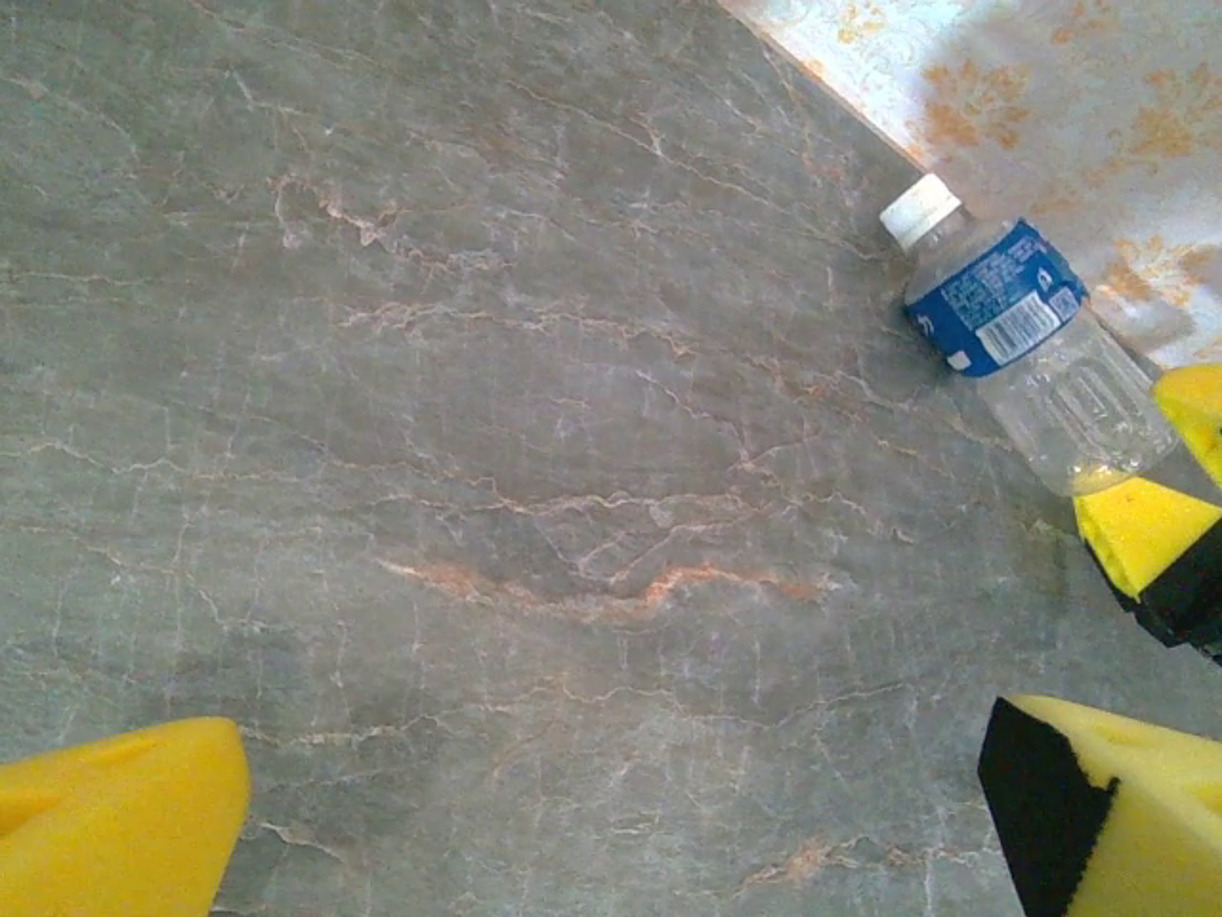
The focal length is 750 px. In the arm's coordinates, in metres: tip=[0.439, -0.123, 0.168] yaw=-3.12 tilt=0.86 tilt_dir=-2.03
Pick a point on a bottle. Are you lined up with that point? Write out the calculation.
Bottle: pixel (995, 295)
Going straight down, the gripper lands at: (378, 706)
Error right in the image ≈ 0.238 m
Error up in the image ≈ 0.164 m
Image right, in the arm's axes = (cos(yaw), sin(yaw)) = (cos(-3.12), sin(-3.12)) = (-1.000, -0.022)
Image up, in the arm's axes = (-sin(yaw), cos(yaw)) = (0.022, -1.000)
Move = error right × image right + error up × image up = 0.238 × (-1.000, -0.022) + 0.164 × (0.022, -1.000) = (-0.234, -0.169) m
Target = tip + move = (0.439, -0.123) + (-0.234, -0.169) = (0.205, -0.292) m
Distance to move = √((-0.234)² + (-0.169)²) = 0.289 m
Lined up (within 0.02 m)? 0.289 ≥ 0.02, so no
